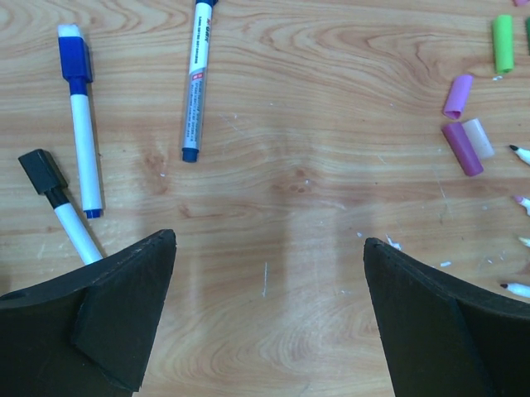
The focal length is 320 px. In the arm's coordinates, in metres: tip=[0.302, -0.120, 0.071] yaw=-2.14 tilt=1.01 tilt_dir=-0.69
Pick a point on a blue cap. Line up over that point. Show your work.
Blue cap: pixel (77, 56)
Going straight down, the gripper lands at: (252, 241)
Error right in the image ~ -0.106 m
Error up in the image ~ 0.102 m
Image right, in the arm's axes = (cos(yaw), sin(yaw)) = (cos(-2.14), sin(-2.14)) = (-0.539, -0.842)
Image up, in the arm's axes = (-sin(yaw), cos(yaw)) = (0.842, -0.539)
Move = error right * image right + error up * image up = -0.106 * (-0.539, -0.842) + 0.102 * (0.842, -0.539) = (0.143, 0.034) m
New position = tip + move = (0.302, -0.120) + (0.143, 0.034) = (0.445, -0.086) m
Distance to move = sqrt(0.143**2 + 0.034**2) = 0.147 m
Already lined up (within 0.02 m)? 0.147 >= 0.02, so no
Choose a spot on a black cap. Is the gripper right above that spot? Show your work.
Black cap: pixel (41, 171)
Going straight down, the gripper lands at: (252, 241)
Error right in the image ~ -0.120 m
Error up in the image ~ 0.035 m
Image right, in the arm's axes = (cos(yaw), sin(yaw)) = (cos(-2.14), sin(-2.14)) = (-0.539, -0.842)
Image up, in the arm's axes = (-sin(yaw), cos(yaw)) = (0.842, -0.539)
Move = error right * image right + error up * image up = -0.120 * (-0.539, -0.842) + 0.035 * (0.842, -0.539) = (0.094, 0.082) m
New position = tip + move = (0.302, -0.120) + (0.094, 0.082) = (0.396, -0.038) m
Distance to move = sqrt(0.094**2 + 0.082**2) = 0.125 m
Lined up (within 0.02 m)? 0.125 >= 0.02, so no
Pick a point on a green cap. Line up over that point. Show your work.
Green cap: pixel (503, 43)
Going straight down, the gripper lands at: (252, 241)
Error right in the image ~ 0.186 m
Error up in the image ~ 0.153 m
Image right, in the arm's axes = (cos(yaw), sin(yaw)) = (cos(-2.14), sin(-2.14)) = (-0.539, -0.842)
Image up, in the arm's axes = (-sin(yaw), cos(yaw)) = (0.842, -0.539)
Move = error right * image right + error up * image up = 0.186 * (-0.539, -0.842) + 0.153 * (0.842, -0.539) = (0.029, -0.239) m
New position = tip + move = (0.302, -0.120) + (0.029, -0.239) = (0.331, -0.359) m
Distance to move = sqrt(0.029**2 + (-0.239)**2) = 0.241 m
Already lined up (within 0.02 m)? 0.241 >= 0.02, so no
